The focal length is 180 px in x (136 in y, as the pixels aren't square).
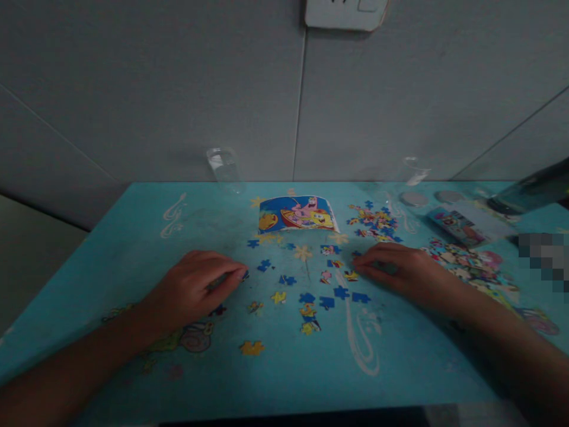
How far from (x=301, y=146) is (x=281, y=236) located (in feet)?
0.839

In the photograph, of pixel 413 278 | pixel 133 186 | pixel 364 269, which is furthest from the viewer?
pixel 133 186

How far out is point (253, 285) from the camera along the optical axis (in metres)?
0.272

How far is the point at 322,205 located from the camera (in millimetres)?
374

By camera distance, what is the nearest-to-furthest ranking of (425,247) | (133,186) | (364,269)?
(364,269), (425,247), (133,186)

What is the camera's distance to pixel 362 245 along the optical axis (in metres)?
0.324

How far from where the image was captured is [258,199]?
397mm

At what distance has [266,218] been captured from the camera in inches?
13.61

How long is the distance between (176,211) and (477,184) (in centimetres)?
72.4

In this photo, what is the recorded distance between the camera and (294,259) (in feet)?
0.996

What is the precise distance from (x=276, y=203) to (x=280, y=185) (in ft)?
0.324

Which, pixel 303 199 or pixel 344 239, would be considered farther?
pixel 303 199

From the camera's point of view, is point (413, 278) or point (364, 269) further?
point (364, 269)

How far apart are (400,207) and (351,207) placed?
0.104 m

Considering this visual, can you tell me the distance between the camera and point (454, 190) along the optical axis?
434 mm

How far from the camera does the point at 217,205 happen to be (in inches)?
15.08

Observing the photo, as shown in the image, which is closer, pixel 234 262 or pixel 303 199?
pixel 234 262

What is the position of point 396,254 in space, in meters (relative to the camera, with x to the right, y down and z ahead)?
(0.147, 0.071, 0.238)

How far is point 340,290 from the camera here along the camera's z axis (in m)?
0.268

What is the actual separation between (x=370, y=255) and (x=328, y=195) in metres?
0.206

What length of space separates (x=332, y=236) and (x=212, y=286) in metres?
0.218

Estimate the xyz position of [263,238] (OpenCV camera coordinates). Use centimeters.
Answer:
(-3.8, 5.9, 32.9)

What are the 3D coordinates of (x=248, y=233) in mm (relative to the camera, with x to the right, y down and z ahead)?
(-65, 49, 336)
